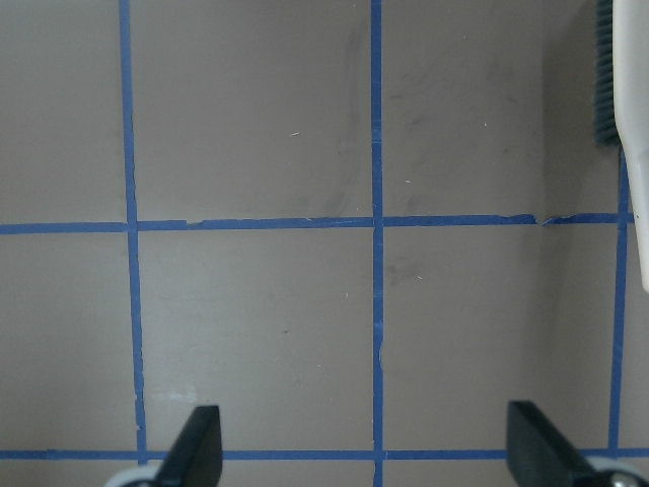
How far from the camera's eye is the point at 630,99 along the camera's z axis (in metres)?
0.39

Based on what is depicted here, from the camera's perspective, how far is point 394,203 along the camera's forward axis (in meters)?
0.46

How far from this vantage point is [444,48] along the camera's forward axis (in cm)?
44.4

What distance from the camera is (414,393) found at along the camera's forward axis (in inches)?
18.68

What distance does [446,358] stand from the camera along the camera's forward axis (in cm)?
47.1

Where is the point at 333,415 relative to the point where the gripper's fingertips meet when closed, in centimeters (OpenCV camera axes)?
(-0.5, 11.5, 31.9)

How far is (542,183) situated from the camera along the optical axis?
0.45m

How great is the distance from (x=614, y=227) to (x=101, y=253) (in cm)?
50.4

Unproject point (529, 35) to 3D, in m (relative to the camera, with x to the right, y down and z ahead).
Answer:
(0.192, -0.198, 0.441)

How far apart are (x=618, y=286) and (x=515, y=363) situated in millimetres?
124

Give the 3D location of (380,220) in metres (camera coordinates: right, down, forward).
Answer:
(0.054, -0.024, 0.460)

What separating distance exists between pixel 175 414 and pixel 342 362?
180mm

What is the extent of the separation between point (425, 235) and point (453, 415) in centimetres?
18.5

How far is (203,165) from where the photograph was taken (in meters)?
0.46

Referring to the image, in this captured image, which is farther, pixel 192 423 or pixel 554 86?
pixel 554 86

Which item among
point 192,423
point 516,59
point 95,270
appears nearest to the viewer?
point 192,423

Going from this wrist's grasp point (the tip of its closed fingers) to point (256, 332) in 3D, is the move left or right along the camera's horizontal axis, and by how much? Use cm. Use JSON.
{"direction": "left", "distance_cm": 8.2}

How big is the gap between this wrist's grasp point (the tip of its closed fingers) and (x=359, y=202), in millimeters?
316

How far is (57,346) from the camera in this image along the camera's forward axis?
0.48 m

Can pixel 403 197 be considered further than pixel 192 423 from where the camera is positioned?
Yes

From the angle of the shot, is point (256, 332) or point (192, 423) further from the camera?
point (256, 332)

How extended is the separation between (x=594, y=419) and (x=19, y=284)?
597 mm

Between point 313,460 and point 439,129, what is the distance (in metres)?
0.35

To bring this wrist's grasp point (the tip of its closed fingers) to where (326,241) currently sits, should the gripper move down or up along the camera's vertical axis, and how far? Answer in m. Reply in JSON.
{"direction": "up", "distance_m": 0.061}

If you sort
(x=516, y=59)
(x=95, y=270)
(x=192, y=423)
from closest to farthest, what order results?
(x=192, y=423)
(x=516, y=59)
(x=95, y=270)

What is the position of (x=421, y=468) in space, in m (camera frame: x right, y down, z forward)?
(0.098, 0.228, 0.482)

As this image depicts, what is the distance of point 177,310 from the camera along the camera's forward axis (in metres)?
0.47
